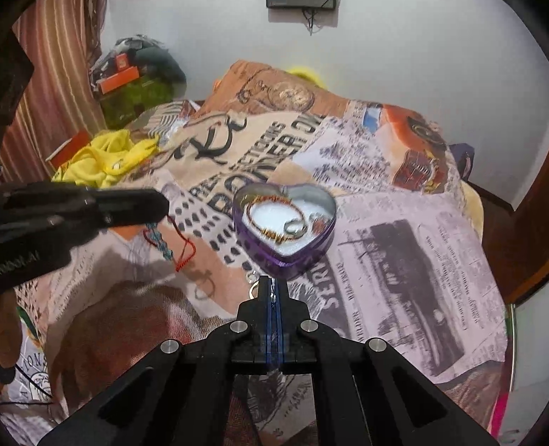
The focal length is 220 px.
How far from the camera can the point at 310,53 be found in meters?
1.012

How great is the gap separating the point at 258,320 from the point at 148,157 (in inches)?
20.66

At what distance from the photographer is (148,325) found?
12.3cm

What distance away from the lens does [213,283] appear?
16.9 centimetres

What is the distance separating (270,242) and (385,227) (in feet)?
0.442

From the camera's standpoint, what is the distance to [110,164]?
44.5 cm

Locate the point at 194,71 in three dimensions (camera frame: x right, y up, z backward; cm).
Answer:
(-58.4, 113.4, -125.7)

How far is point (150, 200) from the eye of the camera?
0.102 m

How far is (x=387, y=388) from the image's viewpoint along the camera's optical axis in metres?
0.043

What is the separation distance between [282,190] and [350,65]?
4.145 feet

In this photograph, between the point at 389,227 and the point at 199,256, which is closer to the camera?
the point at 199,256

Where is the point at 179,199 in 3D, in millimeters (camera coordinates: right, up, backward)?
(-99, 25, -212)

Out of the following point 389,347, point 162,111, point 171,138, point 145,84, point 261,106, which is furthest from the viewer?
point 145,84

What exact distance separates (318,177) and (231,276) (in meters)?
0.169

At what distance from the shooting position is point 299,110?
0.509 metres

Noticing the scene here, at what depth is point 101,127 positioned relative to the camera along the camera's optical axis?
3.971ft

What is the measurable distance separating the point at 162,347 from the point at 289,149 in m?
0.296

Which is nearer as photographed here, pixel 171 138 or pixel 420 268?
pixel 420 268

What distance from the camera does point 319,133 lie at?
33.1 cm

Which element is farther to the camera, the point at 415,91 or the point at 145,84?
the point at 145,84

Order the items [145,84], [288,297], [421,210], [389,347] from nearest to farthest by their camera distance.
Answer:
[389,347] < [288,297] < [421,210] < [145,84]

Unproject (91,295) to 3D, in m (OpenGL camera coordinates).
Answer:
(-0.156, -0.061, -0.130)

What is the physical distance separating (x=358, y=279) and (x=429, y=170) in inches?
12.32
